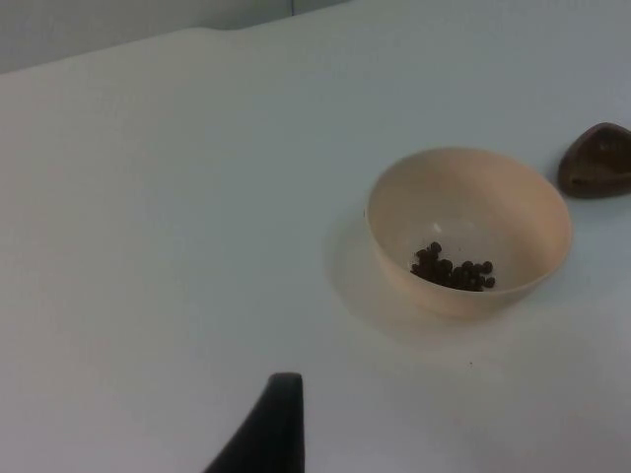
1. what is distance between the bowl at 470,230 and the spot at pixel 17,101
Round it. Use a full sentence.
A straight line from the bowl at 470,230 to the spot at pixel 17,101 would be 0.48 metres long.
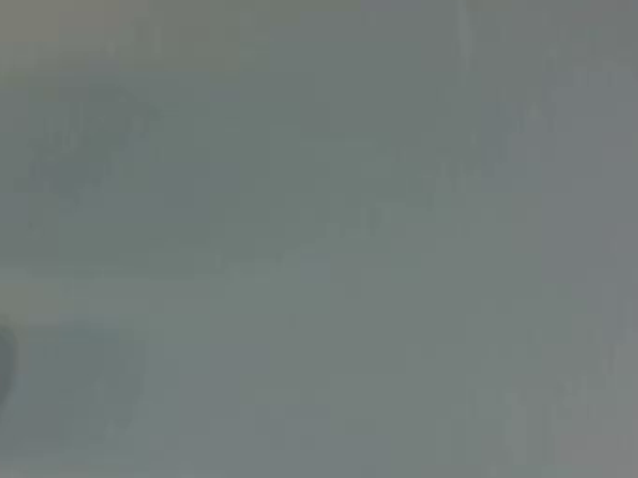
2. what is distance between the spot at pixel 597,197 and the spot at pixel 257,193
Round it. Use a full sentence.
A straight line from the spot at pixel 597,197 to the spot at pixel 257,193 would be 0.16 metres long.
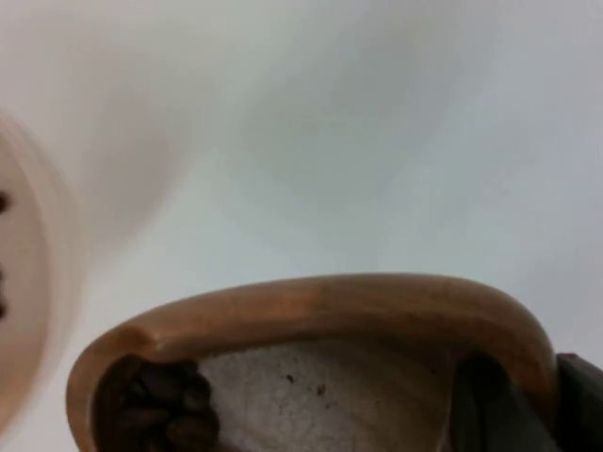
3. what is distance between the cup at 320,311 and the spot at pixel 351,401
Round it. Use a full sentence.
A straight line from the cup at 320,311 to the spot at pixel 351,401 would be 0.03 metres long.
